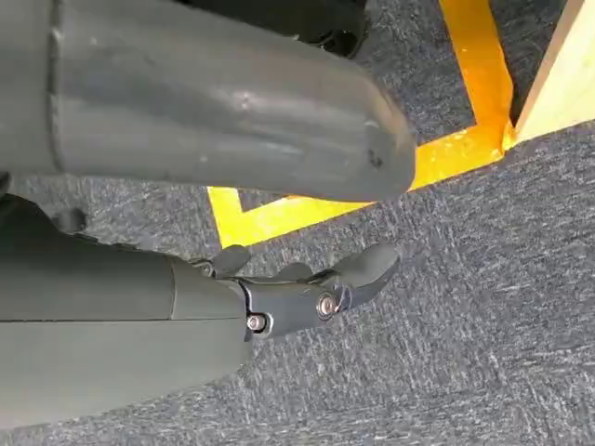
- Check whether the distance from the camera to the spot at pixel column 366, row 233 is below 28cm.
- No.
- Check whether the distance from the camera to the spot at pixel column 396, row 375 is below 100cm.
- Yes.
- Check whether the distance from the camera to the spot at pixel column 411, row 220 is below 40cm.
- No.
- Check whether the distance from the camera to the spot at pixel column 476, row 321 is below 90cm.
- Yes.
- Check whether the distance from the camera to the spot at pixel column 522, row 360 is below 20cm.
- No.
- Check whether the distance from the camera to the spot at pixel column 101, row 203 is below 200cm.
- Yes.
